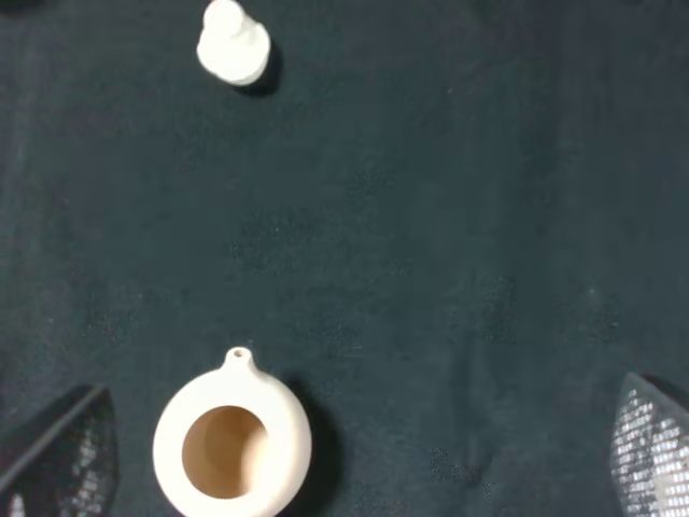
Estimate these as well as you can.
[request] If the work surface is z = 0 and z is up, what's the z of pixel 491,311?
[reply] 0 millimetres.
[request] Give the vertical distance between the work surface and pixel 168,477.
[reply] 54 millimetres.
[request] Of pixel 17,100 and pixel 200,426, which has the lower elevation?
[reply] Pixel 17,100.
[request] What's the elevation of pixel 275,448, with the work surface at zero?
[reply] 57 millimetres.
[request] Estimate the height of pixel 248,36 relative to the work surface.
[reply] 24 millimetres.
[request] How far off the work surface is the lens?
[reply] 423 millimetres.
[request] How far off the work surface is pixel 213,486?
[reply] 42 millimetres.
